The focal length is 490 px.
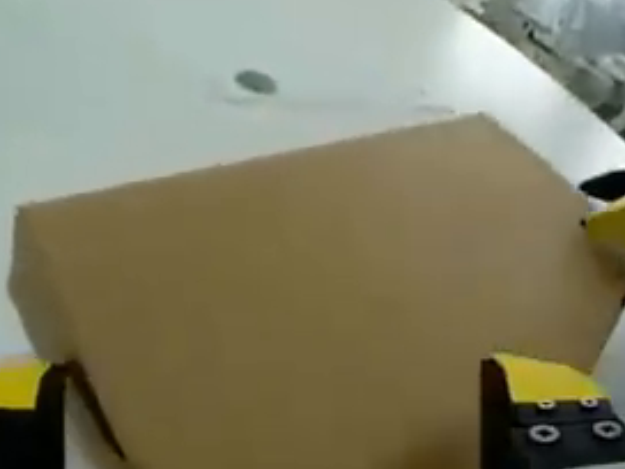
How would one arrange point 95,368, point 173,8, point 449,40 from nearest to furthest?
point 95,368, point 173,8, point 449,40

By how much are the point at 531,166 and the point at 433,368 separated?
0.184 metres

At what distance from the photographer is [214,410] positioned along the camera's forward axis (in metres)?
0.113

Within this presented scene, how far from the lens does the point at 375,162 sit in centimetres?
22.0

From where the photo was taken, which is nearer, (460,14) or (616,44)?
(460,14)

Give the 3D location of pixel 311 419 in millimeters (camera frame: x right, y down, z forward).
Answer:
(0, 48, 119)

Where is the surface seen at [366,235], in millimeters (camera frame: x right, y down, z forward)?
(20, 1, 180)

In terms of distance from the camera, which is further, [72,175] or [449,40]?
[449,40]

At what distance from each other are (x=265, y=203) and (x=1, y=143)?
0.212m

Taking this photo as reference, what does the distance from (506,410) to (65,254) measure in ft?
0.402

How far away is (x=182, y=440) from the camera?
0.105 metres

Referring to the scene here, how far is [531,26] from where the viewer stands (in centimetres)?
404.0

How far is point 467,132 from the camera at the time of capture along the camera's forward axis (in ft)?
0.918

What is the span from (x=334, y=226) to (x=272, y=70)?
1.082ft

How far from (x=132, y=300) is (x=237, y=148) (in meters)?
0.239

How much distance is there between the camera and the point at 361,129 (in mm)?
436

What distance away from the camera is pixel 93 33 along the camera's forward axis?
0.400 m

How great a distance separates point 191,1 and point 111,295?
510 millimetres

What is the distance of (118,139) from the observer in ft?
1.024

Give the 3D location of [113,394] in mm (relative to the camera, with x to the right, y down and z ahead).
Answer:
(-48, 41, 109)

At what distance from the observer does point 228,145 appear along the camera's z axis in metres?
0.351

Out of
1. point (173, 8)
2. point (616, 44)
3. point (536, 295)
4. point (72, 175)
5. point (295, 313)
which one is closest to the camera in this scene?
point (295, 313)

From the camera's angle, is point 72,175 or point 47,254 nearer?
point 47,254
